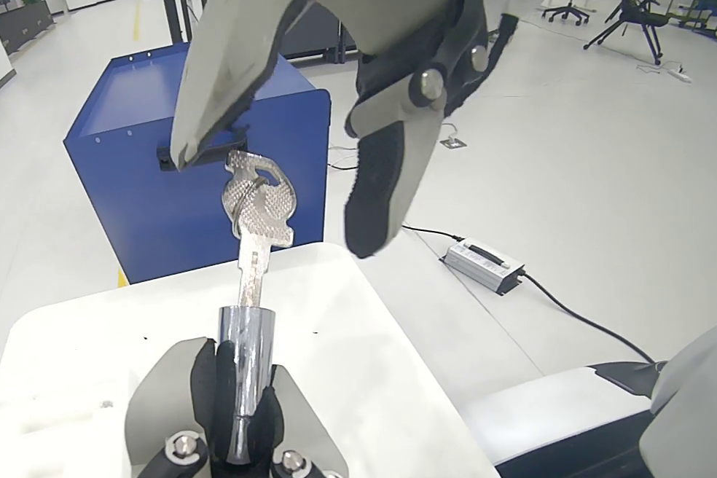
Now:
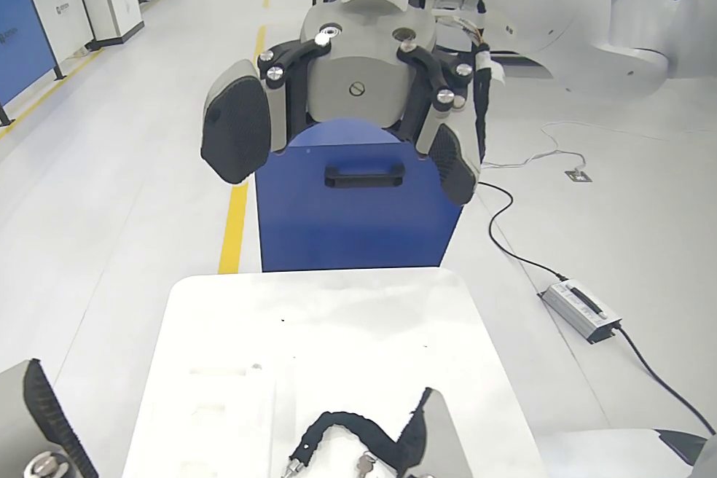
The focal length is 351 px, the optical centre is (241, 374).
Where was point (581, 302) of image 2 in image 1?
[482, 257]
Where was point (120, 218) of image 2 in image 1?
[4, 265]
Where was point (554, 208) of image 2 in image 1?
[437, 177]
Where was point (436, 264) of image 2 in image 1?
[318, 239]
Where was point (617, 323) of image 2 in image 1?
[521, 270]
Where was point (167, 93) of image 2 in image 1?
[44, 133]
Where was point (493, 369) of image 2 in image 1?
[396, 341]
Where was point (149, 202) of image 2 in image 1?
[34, 243]
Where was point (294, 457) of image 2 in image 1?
out of view
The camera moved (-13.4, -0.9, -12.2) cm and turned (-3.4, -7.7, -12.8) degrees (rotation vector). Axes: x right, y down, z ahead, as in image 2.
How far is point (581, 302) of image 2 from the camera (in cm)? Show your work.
In image 1: (482, 257)
Lens distortion: too large to triangulate
Depth ≈ 126.7 cm
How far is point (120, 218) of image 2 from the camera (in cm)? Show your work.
In image 1: (4, 265)
Lens distortion: too large to triangulate
Depth ≈ 205.8 cm
